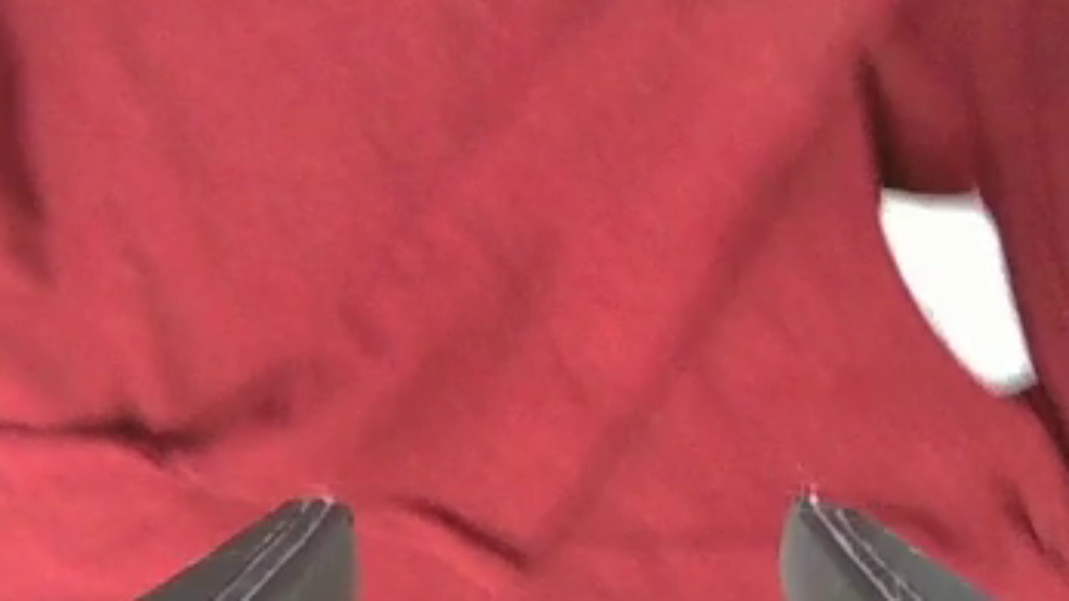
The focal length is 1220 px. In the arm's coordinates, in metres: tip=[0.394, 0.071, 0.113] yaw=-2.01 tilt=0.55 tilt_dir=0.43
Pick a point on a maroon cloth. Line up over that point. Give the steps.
Maroon cloth: pixel (195, 75)
Where the gripper would land: (784, 208)
Error right in the picture ≈ -0.138 m
Error up in the picture ≈ 0.008 m
Picture right, in the arm's axes = (cos(yaw), sin(yaw)) = (cos(-2.01), sin(-2.01)) = (-0.425, -0.905)
Picture up, in the arm's axes = (-sin(yaw), cos(yaw)) = (0.905, -0.425)
Move = error right · picture right + error up · picture up = -0.138 · (-0.425, -0.905) + 0.008 · (0.905, -0.425) = (0.066, 0.121) m
Goal = tip + move = (0.394, 0.071) + (0.066, 0.121) = (0.460, 0.192) m
Distance to move = √(0.066² + 0.121²) = 0.138 m
Already lined up (within 0.02 m)? 0.138 ≥ 0.02, so no
